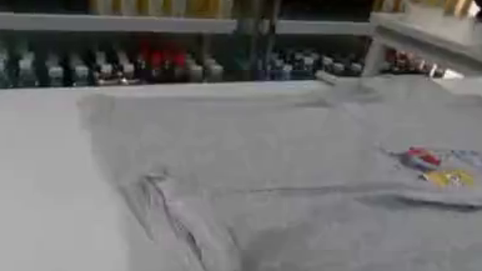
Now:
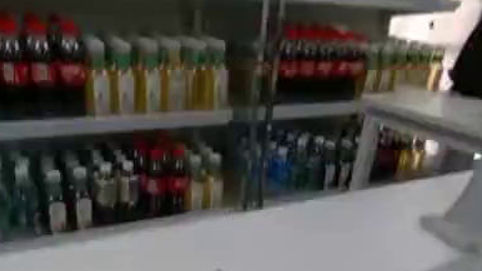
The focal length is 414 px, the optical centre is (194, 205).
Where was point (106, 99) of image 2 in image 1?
out of view
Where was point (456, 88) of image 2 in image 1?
out of view
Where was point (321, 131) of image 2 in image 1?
[333, 53]
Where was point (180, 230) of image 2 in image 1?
[120, 89]
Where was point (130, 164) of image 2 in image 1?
[131, 67]
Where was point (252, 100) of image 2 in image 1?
[256, 10]
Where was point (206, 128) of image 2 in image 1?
[210, 37]
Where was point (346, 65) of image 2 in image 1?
out of view
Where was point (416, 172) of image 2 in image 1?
hidden
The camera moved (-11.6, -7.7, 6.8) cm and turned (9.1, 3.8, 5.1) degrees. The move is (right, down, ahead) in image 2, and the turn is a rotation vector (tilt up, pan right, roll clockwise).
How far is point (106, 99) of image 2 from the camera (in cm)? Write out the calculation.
Match in image 1: out of view, so can't triangulate
Depth ≈ 111.6 cm
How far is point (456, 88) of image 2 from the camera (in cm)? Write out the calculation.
Match in image 1: out of view, so can't triangulate
Depth ≈ 149.3 cm
